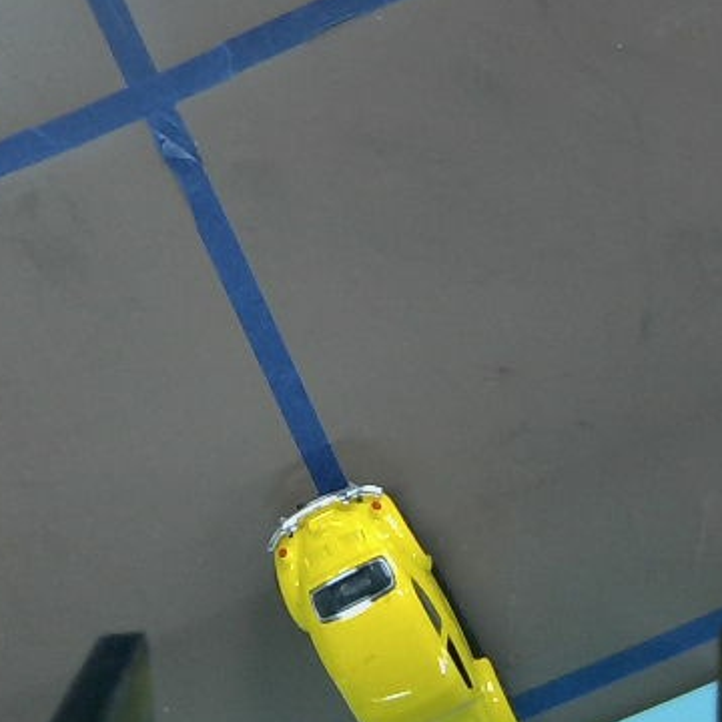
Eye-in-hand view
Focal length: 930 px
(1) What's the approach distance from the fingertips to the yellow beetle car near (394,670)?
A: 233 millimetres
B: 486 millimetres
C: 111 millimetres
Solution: C
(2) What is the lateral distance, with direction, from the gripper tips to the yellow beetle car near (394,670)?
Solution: left by 2 millimetres
